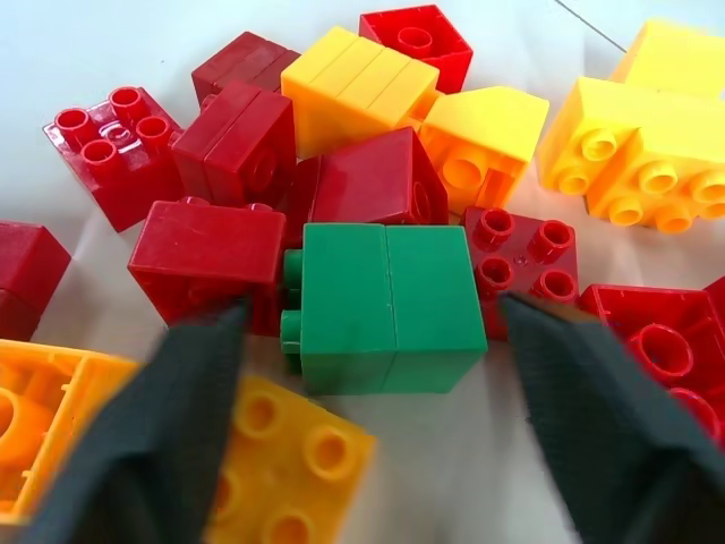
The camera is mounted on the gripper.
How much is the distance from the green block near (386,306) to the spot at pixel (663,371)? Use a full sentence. As the crow flies, the green block near (386,306) to the spot at pixel (663,371) is 6.5 cm.
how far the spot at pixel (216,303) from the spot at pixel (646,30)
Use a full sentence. Measured in 3D, the distance from the spot at pixel (216,303) to the spot at pixel (646,30) is 16.5 cm.
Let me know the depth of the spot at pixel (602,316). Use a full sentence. The estimated depth of the spot at pixel (602,316) from the camera is 10.4 cm.
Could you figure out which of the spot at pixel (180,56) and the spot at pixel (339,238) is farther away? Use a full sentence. For the spot at pixel (180,56) versus the spot at pixel (339,238), the deeper object is the spot at pixel (180,56).
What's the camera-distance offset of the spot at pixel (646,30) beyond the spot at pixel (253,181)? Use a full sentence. The depth of the spot at pixel (646,30) exceeds that of the spot at pixel (253,181) by 3.7 cm.
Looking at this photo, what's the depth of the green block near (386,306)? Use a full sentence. In camera coordinates, the green block near (386,306) has a depth of 9.0 cm.
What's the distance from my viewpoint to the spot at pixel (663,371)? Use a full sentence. Relative to the camera, the spot at pixel (663,371) sits at a depth of 9.9 cm.
